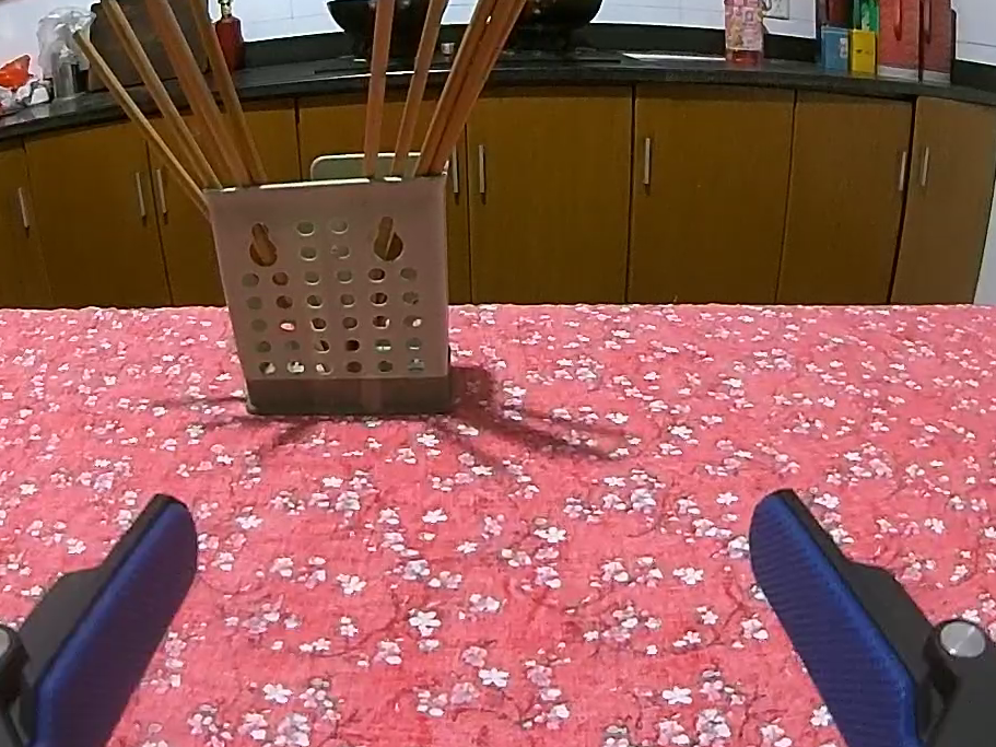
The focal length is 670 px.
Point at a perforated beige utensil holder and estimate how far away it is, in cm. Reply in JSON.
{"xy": [335, 270], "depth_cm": 36.3}
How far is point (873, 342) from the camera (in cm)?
47.2
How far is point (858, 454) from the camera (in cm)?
33.9
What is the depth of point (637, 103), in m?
1.442
